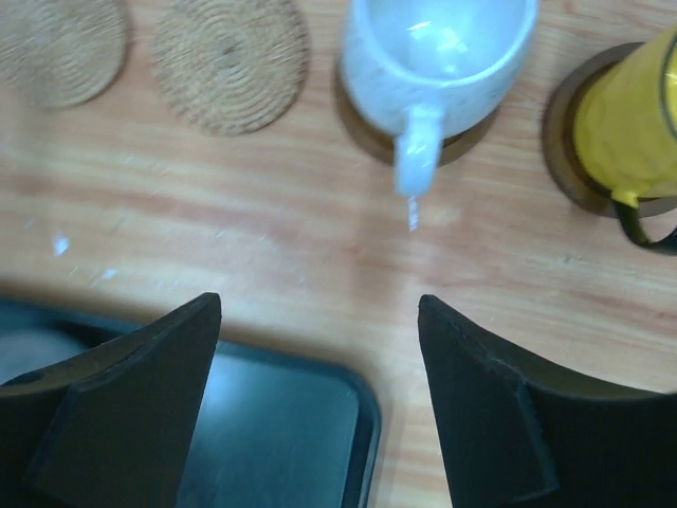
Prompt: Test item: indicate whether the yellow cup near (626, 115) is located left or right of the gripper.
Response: Right.

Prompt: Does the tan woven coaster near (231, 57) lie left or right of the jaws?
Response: Left.

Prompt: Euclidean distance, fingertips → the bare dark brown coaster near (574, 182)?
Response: Around 204mm.

